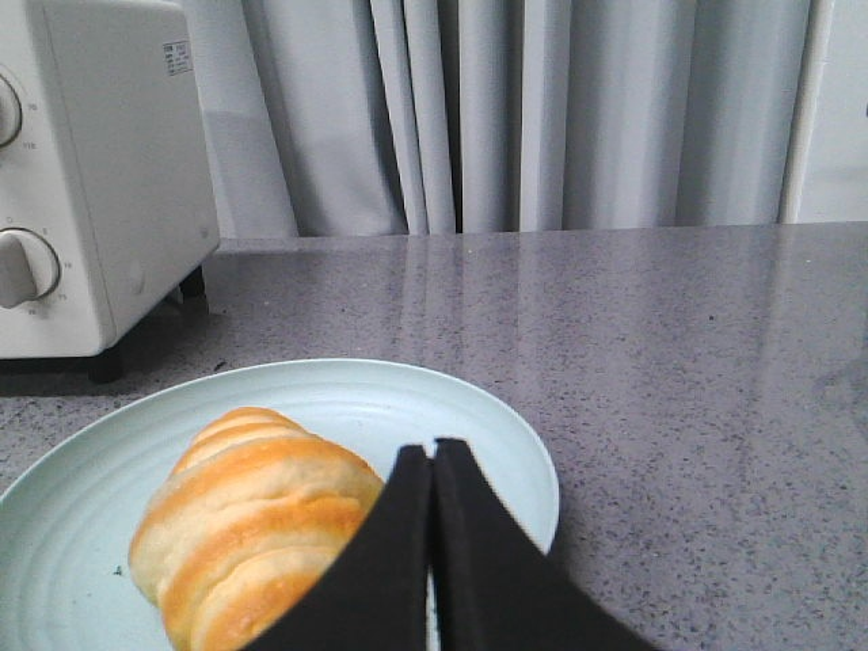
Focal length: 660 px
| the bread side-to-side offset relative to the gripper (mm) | left by 56 |
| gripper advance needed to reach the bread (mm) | 81 |
